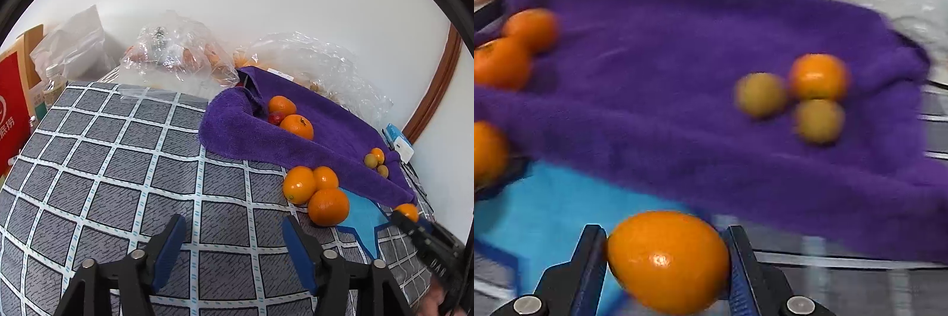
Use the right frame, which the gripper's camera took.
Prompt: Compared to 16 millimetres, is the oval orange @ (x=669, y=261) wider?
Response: yes

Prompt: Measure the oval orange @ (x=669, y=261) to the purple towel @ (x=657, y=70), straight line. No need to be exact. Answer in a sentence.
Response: It comes to 169 millimetres.

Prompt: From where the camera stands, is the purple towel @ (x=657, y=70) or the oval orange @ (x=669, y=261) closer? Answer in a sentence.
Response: The oval orange is closest.

